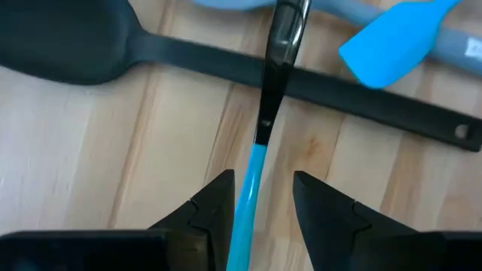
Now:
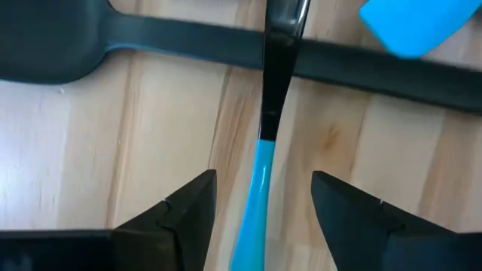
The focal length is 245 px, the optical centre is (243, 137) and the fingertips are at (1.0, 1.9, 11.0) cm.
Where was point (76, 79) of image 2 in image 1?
[103, 82]
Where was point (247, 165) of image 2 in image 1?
[242, 165]
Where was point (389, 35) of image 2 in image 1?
[361, 70]
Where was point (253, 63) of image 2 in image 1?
[253, 81]
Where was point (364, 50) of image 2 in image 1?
[340, 79]
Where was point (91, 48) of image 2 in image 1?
[120, 57]
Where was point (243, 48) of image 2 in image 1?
[246, 70]
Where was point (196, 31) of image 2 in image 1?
[209, 53]
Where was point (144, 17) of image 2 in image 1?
[165, 38]
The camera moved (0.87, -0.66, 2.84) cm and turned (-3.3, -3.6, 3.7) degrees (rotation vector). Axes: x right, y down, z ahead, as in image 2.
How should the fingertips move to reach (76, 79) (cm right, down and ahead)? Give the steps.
Match in image 1: (103, 82)
Lens distortion: small
With the camera's turn undone = (103, 82) rotated by (3.3, 3.6, -3.7) degrees = (117, 78)
Disparity in x = 117 - 76 = 41 px
Pixels from centre = 117 - 243 = -126 px
Depth = (focal length * move right - pixels from centre * move ahead) / disparity = (245 * 0.87 - (-126) * 2.84) / 41 = (213.15 - (-357.84)) / 41 = 570.99 / 41 = 13.9 cm
Right of the camera ~ -9.6 cm
Down from the camera ~ -3.4 cm
From the fingertips = (right, down, depth) - fingertips = (-9.6, -3.4, 13.9) - (1.0, 1.9, 11.0) = (-10.6, -5.3, 2.9) cm
Would the fingertips close on that exact spot? no
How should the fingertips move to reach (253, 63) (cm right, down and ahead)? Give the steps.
Match in image 1: (253, 81)
Lens distortion: small
With the camera's turn undone = (253, 81) rotated by (3.3, 3.6, -3.7) degrees = (265, 65)
Disparity in x = 265 - 253 = 12 px
Pixels from centre = 265 - 243 = 22 px
Depth = (focal length * move right - pixels from centre * move ahead) / disparity = (245 * 0.87 - 22 * 2.84) / 12 = (213.15 - 62.48) / 12 = 150.67 / 12 = 12.6 cm
Right of the camera = (x - centre x) * depth / focal length = (253 - 243) * 12.6 / 245 = 0.5 cm
Down from the camera = (y - centre y) * depth / focal length = (63 - 137) * 12.6 / 245 = -3.8 cm
From the fingertips = (right, down, depth) - fingertips = (0.5, -3.8, 12.6) - (1.0, 1.9, 11.0) = (-0.5, -5.7, 1.6) cm
Would the fingertips close on that exact spot? no
